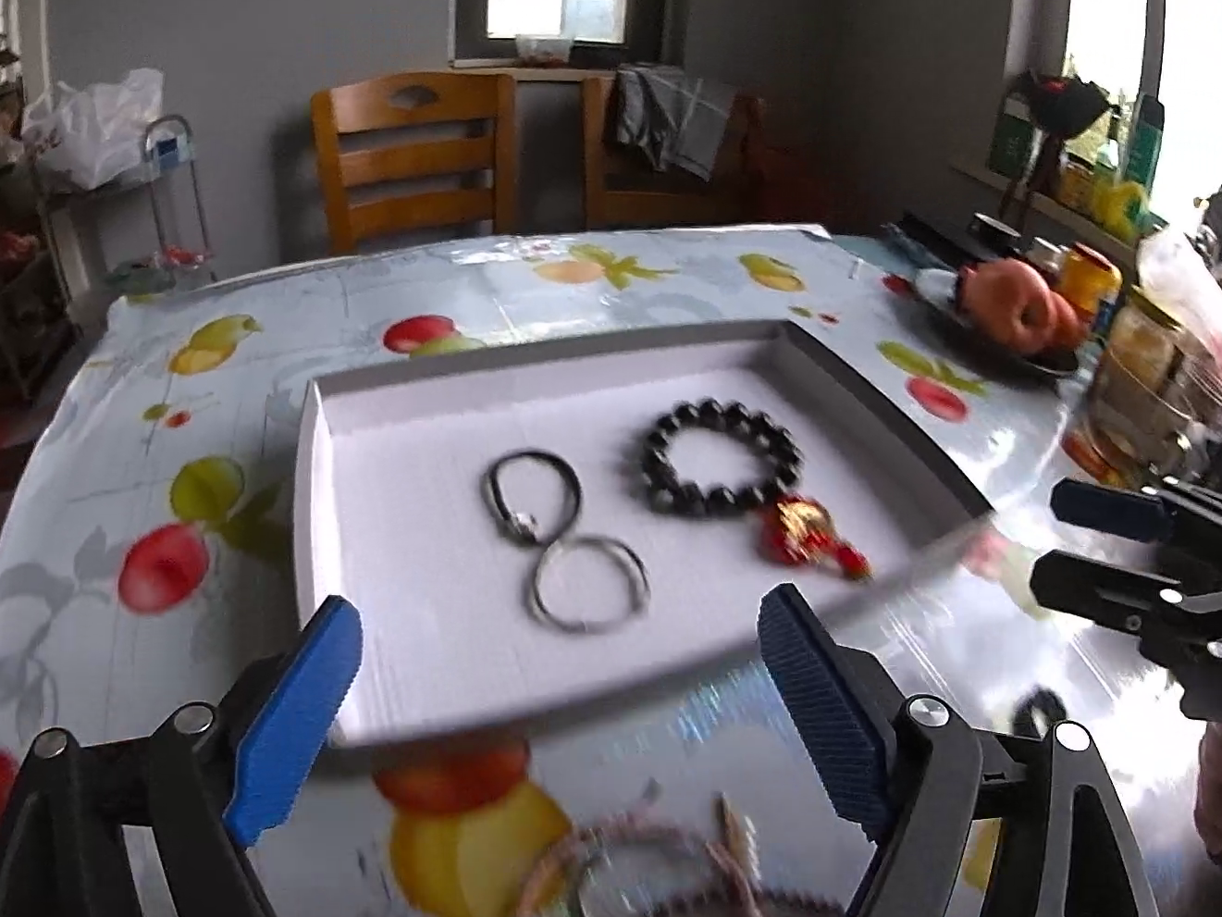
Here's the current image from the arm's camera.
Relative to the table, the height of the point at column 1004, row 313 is 5.4 cm.
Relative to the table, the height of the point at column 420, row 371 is 3.1 cm.
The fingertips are 7.6 cm off the table.
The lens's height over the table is 18.7 cm.
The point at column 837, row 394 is 1.7 cm above the table.
